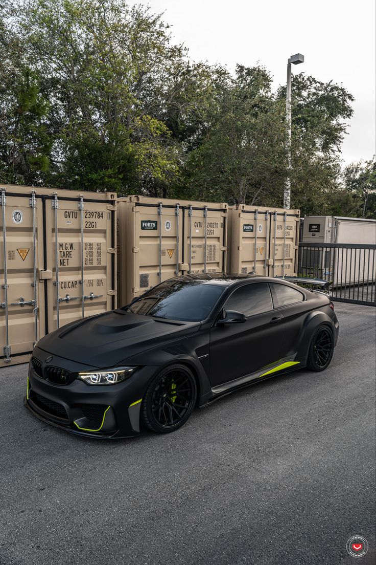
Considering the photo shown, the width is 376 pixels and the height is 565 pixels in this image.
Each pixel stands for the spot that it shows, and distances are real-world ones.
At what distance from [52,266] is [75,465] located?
13.3 feet

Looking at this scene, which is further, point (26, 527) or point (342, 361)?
point (342, 361)

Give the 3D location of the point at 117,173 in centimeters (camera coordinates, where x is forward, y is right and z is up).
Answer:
(1866, -293, 454)

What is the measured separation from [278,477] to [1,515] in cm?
218

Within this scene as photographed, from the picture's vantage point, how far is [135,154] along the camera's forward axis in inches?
741

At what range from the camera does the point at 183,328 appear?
4.86m

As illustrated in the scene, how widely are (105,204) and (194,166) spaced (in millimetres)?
13378

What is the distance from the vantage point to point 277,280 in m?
6.22

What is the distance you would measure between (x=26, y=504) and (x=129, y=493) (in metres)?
0.77

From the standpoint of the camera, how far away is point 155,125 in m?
19.4

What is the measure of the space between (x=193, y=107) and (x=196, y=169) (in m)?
3.40

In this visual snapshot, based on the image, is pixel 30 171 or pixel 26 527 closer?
pixel 26 527

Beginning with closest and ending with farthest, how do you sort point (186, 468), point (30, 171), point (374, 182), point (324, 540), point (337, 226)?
point (324, 540) < point (186, 468) < point (337, 226) < point (30, 171) < point (374, 182)

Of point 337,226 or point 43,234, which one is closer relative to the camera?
point 43,234

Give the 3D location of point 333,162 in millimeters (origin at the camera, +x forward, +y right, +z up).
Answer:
(20078, 6515, 5370)

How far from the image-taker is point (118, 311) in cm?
582

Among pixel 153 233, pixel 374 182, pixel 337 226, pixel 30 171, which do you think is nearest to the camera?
pixel 153 233

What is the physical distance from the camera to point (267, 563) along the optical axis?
2801 mm

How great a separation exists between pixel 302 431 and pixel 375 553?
1744 millimetres

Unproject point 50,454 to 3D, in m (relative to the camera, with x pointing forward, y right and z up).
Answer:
(4.11, -1.26, -1.58)

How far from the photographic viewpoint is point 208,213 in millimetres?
9641

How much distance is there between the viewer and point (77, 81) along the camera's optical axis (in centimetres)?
2038

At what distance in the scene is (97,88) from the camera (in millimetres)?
19438
